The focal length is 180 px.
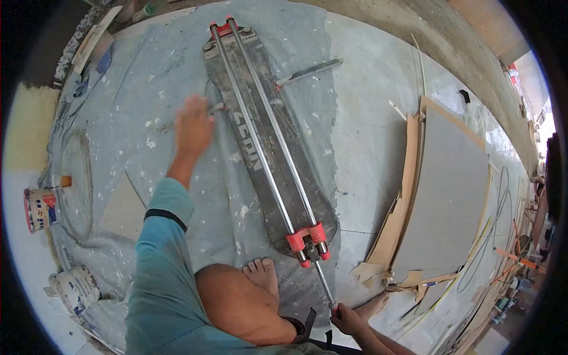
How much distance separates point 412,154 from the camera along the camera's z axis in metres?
0.49

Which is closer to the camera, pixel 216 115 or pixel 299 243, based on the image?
pixel 299 243

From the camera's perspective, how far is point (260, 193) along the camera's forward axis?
0.48 meters

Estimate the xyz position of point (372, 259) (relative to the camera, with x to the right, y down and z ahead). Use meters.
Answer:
(0.298, 0.263, 0.503)

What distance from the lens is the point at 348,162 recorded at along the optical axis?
501 millimetres

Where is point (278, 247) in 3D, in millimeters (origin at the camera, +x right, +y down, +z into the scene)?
(-9, 190, 478)

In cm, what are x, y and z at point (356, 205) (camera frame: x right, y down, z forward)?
(22.4, 7.9, 50.9)

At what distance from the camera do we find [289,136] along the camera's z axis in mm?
464

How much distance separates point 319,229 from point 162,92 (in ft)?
2.15

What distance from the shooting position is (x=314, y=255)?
0.42 meters

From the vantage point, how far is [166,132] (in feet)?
1.59

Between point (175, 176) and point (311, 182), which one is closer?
point (175, 176)

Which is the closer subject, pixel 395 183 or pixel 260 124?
pixel 260 124

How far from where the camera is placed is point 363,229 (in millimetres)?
515

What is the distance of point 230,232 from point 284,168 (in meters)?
0.25

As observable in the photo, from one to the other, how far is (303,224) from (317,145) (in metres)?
0.22

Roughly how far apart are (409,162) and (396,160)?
5.0 centimetres

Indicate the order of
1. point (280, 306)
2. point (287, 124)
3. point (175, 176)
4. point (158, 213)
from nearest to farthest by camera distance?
point (158, 213) < point (175, 176) < point (287, 124) < point (280, 306)

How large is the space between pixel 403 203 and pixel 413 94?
396 millimetres

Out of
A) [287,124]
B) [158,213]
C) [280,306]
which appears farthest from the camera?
[280,306]

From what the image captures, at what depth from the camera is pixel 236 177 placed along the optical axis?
0.48 metres

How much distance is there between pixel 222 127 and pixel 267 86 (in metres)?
0.17

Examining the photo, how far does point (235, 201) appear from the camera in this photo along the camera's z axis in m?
0.47
